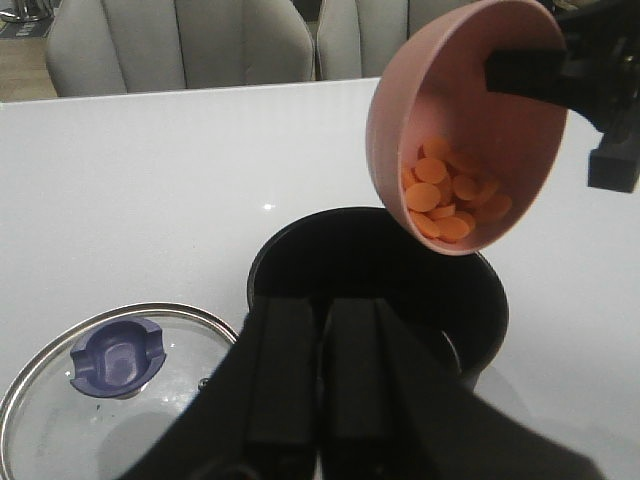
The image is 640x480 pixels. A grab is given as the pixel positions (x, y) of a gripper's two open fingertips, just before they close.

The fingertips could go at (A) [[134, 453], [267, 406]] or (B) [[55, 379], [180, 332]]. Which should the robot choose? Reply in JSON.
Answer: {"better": "B", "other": "misses"}

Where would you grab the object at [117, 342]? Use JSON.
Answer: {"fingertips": [[63, 408], [186, 354]]}

